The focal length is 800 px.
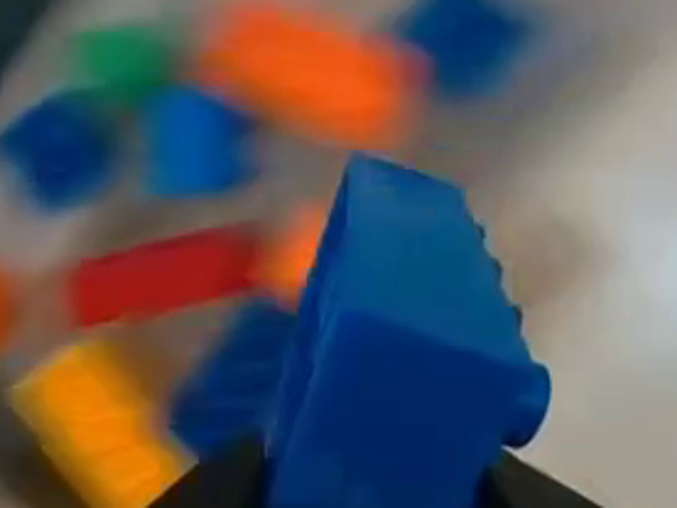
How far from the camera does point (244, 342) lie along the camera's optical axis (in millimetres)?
273

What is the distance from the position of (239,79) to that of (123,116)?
5.0 cm

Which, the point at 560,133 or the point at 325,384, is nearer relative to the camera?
the point at 325,384

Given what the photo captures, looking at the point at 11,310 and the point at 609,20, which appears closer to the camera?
the point at 609,20

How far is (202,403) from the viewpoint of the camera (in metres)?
0.275

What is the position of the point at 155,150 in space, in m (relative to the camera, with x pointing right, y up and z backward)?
(-0.064, 0.035, -0.276)

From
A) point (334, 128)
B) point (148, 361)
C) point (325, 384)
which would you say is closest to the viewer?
point (325, 384)

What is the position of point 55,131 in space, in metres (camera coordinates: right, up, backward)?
(-0.101, 0.044, -0.282)

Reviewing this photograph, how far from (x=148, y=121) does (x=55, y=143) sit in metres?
0.034

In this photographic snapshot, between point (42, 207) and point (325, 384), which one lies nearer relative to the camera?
point (325, 384)

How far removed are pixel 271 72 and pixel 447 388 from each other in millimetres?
205

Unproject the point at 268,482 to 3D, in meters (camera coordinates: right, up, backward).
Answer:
(-0.008, -0.025, -0.086)

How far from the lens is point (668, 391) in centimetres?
28.1

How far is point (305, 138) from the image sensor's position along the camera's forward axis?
11.37 inches

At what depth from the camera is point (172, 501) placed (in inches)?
3.10

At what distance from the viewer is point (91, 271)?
276 millimetres

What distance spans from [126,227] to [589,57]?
0.575ft

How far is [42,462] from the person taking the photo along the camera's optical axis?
0.311 m

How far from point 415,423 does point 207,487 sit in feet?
0.080

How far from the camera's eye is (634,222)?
0.917 ft

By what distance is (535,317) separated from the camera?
0.285 metres

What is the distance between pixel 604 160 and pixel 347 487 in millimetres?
226

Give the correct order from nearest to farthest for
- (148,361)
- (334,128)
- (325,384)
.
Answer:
(325,384), (334,128), (148,361)
